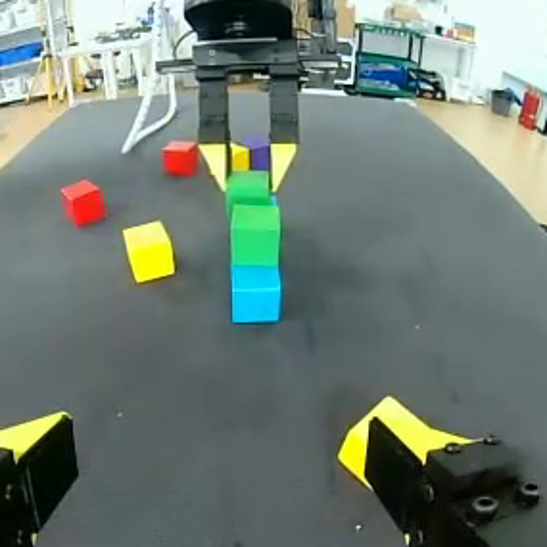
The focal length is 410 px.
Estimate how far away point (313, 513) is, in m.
0.165
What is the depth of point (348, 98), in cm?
70.4
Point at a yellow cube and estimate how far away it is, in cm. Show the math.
Position in the image: (148, 244)
Edges: (143, 224), (157, 276)
Size in the image = √((157 − 143)² + (276 − 224)²) = 54 px
Physical size ≈ 4.0 cm
Distance from the camera = focal length × physical size ÷ size in the image = 410 × 4.0 ÷ 54 = 30.4 cm
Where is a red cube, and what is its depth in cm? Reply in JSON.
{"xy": [83, 200], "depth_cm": 35.1}
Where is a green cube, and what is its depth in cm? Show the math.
Position in the image: (254, 223)
Edges: (255, 206), (255, 265)
Size in the image = 265 − 206 = 59 px
Physical size ≈ 3.8 cm
Distance from the camera = focal length × physical size ÷ size in the image = 410 × 3.8 ÷ 59 = 26.4 cm
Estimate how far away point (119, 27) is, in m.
2.264
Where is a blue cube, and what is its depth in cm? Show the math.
Position in the image: (254, 283)
Edges: (255, 266), (257, 320)
Size in the image = √((257 − 255)² + (320 − 266)²) = 54 px
Physical size ≈ 3.4 cm
Distance from the camera = focal length × physical size ÷ size in the image = 410 × 3.4 ÷ 54 = 25.8 cm
